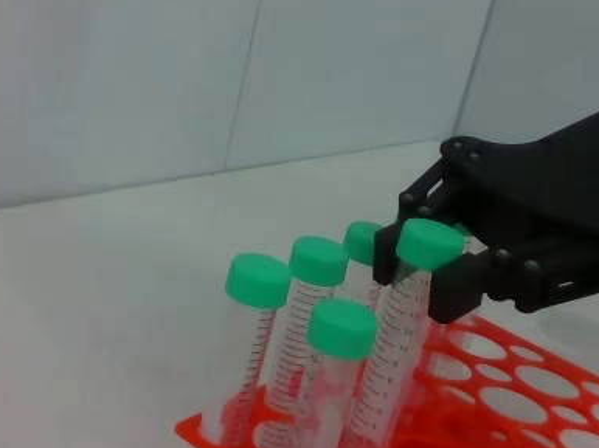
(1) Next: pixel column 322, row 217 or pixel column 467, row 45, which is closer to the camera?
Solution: pixel column 322, row 217
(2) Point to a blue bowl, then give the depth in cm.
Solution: This image doesn't seem to have a blue bowl in it.
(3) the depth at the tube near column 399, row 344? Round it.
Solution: approximately 32 centimetres
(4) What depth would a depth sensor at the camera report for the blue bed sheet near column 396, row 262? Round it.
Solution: No blue bed sheet in view, so I can't say.
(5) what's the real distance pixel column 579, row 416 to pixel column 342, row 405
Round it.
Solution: approximately 16 centimetres
